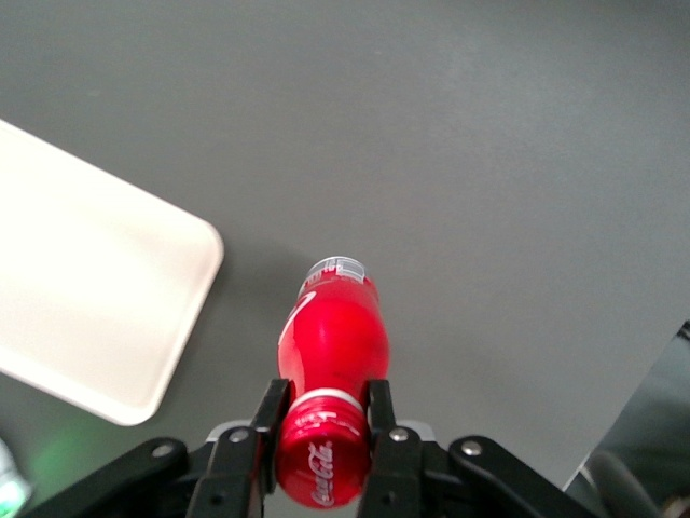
Work out how far the tray at x=93, y=313 is from the camera's viewpoint.
45 centimetres.
how far away is the coke bottle at x=332, y=335 from the camera in this shot
16 centimetres.
What distance is the point at x=77, y=142 from the camera at?
42 centimetres.
Work out how far the point at x=457, y=335 is from the camera's viewpoint.
45 centimetres.
Tell me how far into the scene the point at x=180, y=339 sits, measured from the camera.
46 centimetres.
